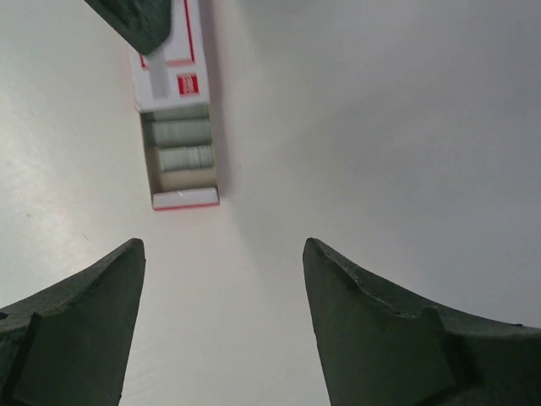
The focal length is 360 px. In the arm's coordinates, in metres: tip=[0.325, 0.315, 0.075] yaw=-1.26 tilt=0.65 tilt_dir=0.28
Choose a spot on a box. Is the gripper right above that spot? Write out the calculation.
Box: at (171, 85)
Where the gripper would land: (221, 204)
Error right in the image ≈ -0.027 m
Error up in the image ≈ 0.067 m
Image right, in the arm's axes = (cos(yaw), sin(yaw)) = (cos(-1.26), sin(-1.26)) = (0.306, -0.952)
Image up, in the arm's axes = (-sin(yaw), cos(yaw)) = (0.952, 0.306)
Move = error right · image right + error up · image up = -0.027 · (0.306, -0.952) + 0.067 · (0.952, 0.306) = (0.056, 0.046) m
Goal = tip + move = (0.325, 0.315) + (0.056, 0.046) = (0.381, 0.361) m
Distance to move = √(0.056² + 0.046²) = 0.072 m
Lined up (within 0.02 m)? 0.072 ≥ 0.02, so no
